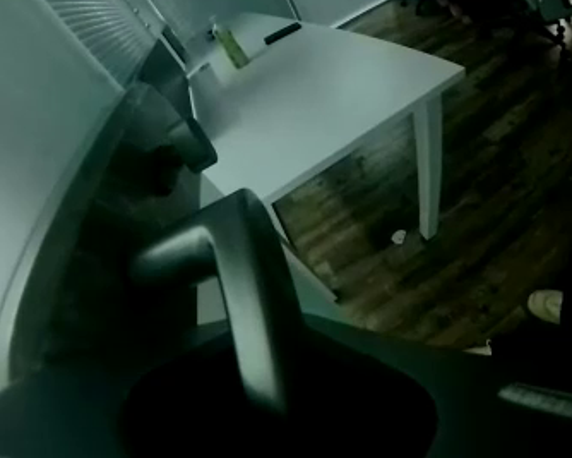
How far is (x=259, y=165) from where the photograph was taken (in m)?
0.50

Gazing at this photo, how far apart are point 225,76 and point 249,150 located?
1.800 ft

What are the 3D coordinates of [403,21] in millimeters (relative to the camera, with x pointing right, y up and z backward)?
(1114, 1841, -1788)

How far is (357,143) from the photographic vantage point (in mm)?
444

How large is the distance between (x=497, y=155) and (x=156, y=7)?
272.2 cm

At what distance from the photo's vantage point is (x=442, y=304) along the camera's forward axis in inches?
33.25

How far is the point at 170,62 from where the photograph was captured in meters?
0.84

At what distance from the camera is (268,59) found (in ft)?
2.56

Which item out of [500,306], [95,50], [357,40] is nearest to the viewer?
[95,50]

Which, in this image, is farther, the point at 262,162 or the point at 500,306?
the point at 500,306

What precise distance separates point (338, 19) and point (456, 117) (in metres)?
1.92

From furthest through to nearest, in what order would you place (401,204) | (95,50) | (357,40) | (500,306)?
(401,204)
(500,306)
(357,40)
(95,50)

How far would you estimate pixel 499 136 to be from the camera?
3.238 feet

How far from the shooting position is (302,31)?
0.80 metres

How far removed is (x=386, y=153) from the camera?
1255 millimetres

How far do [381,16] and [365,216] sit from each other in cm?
231.9

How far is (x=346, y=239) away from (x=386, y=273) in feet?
0.77

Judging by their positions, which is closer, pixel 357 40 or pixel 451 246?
pixel 357 40

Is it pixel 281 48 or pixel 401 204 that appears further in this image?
pixel 401 204

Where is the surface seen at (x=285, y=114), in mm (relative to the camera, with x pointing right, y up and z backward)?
(0, 266, -558)

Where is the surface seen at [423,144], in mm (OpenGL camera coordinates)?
(351, 202, -587)

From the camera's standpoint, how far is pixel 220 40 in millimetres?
760

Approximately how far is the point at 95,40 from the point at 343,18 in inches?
105.66
